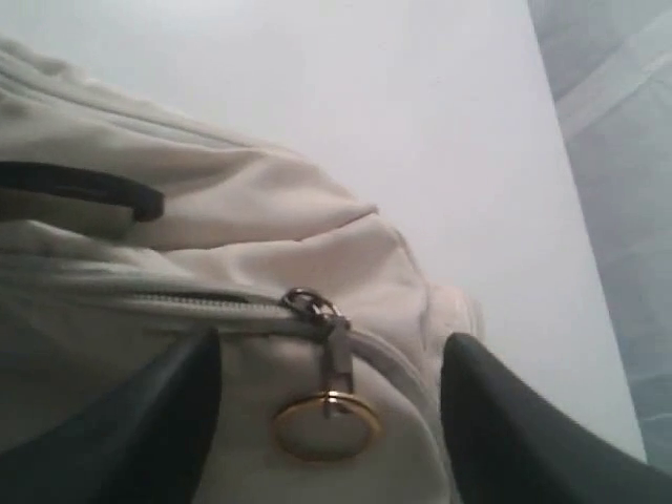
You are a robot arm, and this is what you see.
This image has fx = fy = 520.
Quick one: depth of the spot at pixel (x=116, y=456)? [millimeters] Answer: 66 mm
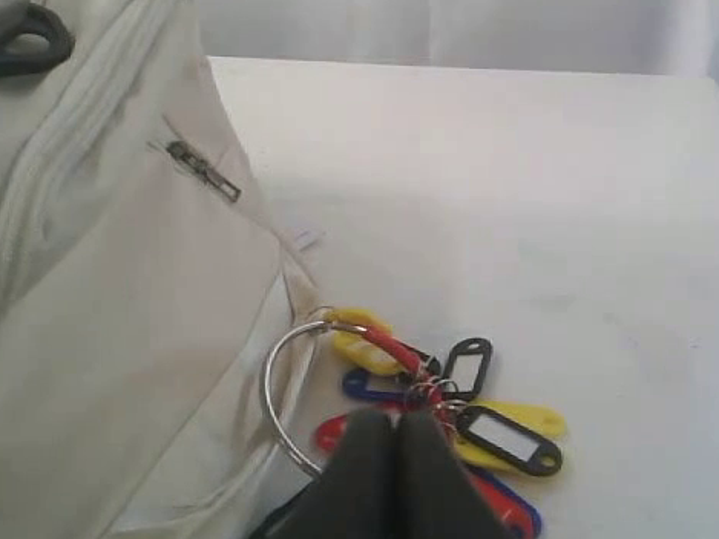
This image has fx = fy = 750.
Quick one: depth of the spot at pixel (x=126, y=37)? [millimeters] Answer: 260 mm
